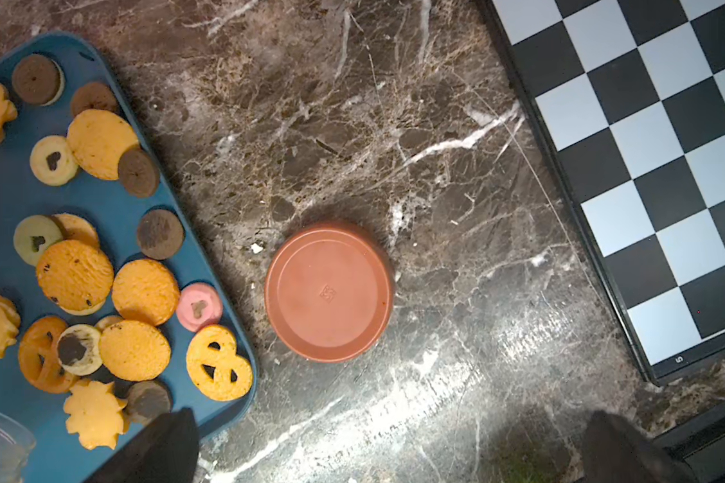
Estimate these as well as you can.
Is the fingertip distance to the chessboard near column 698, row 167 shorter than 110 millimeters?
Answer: no
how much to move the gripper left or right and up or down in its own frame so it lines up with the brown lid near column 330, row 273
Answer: 37 millimeters left / 76 millimeters down
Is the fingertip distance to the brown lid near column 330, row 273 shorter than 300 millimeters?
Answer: yes
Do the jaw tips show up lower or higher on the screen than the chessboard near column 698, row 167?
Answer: lower
